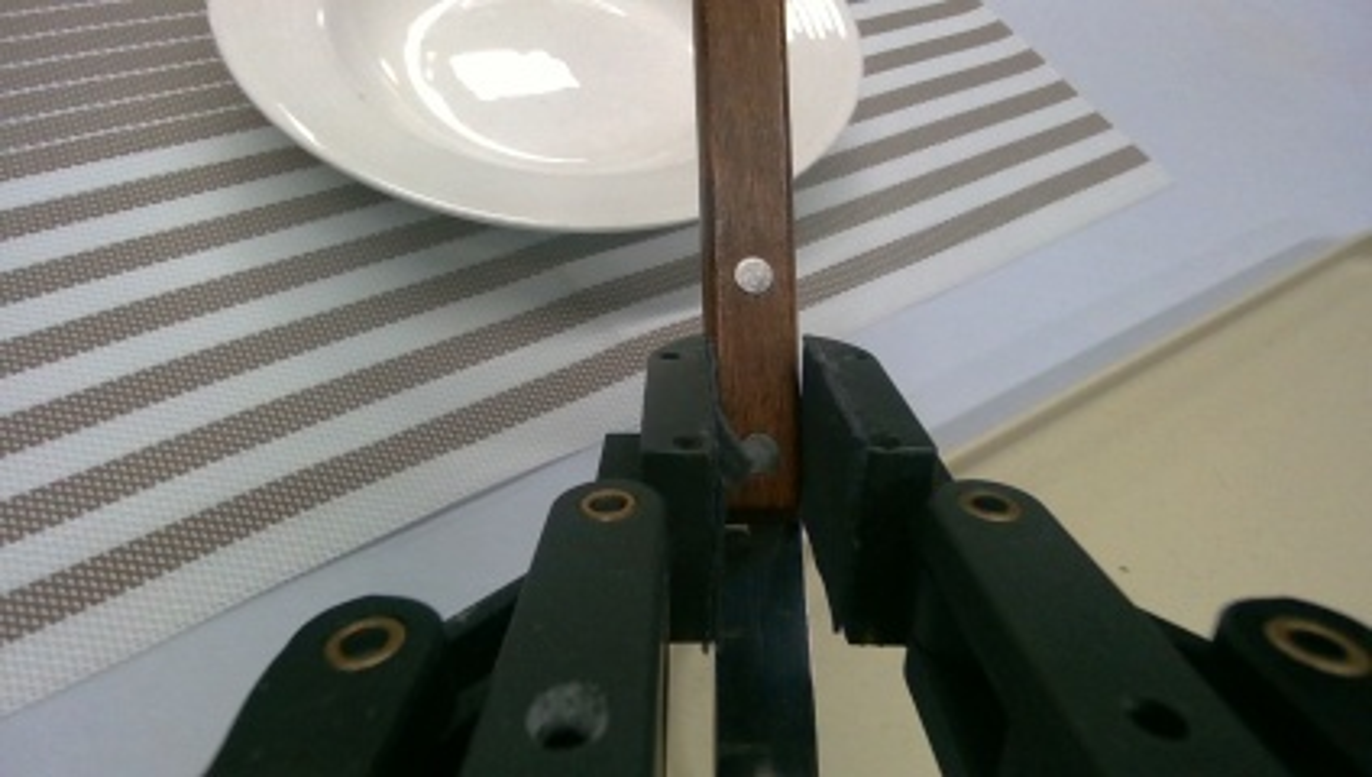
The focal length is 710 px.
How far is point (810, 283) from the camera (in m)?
0.240
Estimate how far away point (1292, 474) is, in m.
0.233
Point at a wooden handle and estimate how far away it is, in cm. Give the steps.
Pixel: (749, 92)
Endpoints: (705, 257), (792, 253)
Apparent size = sqrt((792 - 705)**2 + (257 - 253)**2) = 87 px
Physical size ~ 1.3 cm
Depth = focal length * physical size / apparent size = 710 * 1.3 / 87 = 10.6 cm
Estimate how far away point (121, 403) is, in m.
0.178
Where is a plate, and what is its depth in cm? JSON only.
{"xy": [503, 108], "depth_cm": 24.5}
